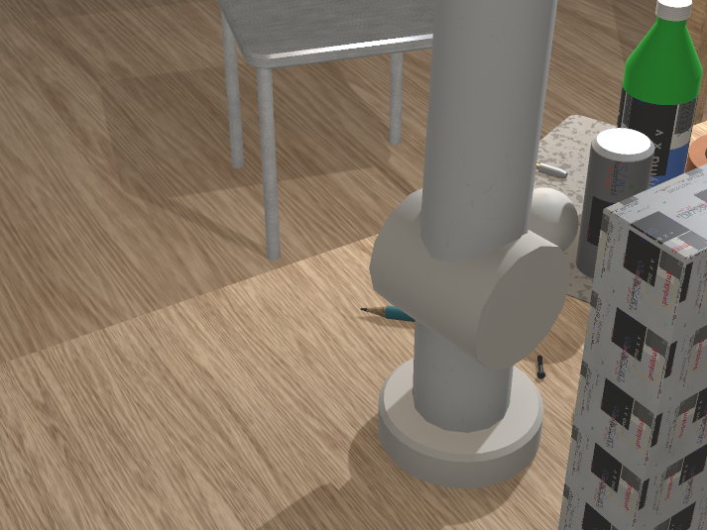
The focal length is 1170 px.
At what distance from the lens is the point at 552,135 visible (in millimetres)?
1276

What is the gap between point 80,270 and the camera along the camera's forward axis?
7.792 feet

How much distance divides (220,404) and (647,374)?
0.39m

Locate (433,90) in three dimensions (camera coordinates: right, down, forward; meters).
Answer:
(0.050, -0.108, 0.725)

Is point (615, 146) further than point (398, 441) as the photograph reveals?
Yes

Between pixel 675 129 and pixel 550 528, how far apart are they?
0.43 metres

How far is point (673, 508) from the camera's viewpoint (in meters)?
0.73

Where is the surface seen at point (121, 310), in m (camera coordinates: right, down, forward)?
(-0.449, 0.088, 2.268)

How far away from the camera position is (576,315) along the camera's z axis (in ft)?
3.35

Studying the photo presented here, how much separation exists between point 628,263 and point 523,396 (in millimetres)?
274

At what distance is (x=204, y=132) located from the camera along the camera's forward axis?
2837 millimetres

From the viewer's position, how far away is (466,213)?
2.454ft

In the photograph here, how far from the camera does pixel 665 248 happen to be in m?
0.60

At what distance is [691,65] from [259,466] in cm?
52.8

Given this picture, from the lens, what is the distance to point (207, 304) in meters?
1.04

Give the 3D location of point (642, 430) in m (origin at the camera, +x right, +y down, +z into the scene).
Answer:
(0.164, 0.094, 0.670)

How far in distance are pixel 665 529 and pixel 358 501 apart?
221 mm

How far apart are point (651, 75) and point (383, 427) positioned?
1.380 ft

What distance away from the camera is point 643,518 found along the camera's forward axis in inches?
27.92
